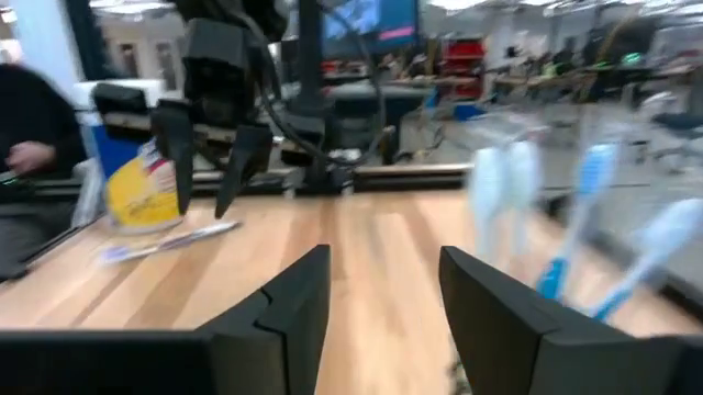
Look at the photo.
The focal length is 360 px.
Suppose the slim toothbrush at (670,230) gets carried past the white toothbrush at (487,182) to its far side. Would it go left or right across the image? left
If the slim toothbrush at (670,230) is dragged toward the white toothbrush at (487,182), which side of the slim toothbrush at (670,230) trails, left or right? right
